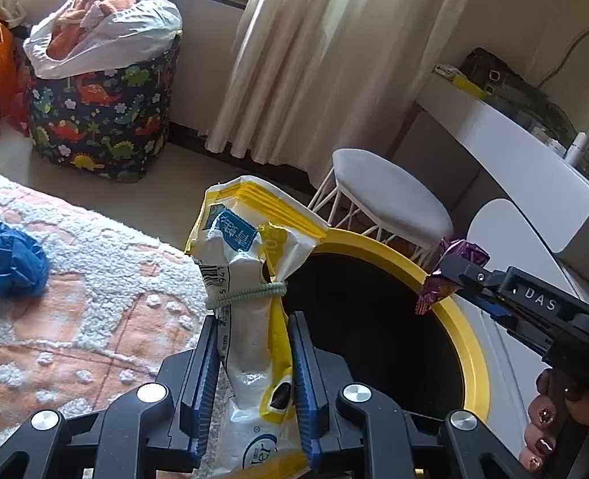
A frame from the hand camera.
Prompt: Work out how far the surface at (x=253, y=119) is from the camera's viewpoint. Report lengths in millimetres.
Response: 1167 millimetres

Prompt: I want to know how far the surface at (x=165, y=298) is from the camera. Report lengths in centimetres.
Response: 25.2 centimetres

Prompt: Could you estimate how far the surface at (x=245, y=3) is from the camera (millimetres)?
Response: 1036 millimetres

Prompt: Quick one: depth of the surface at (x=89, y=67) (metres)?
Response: 0.738 metres

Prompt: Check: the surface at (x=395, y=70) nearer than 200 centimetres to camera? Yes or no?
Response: Yes

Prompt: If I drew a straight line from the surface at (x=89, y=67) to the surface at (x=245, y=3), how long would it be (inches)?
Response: 24.0 inches

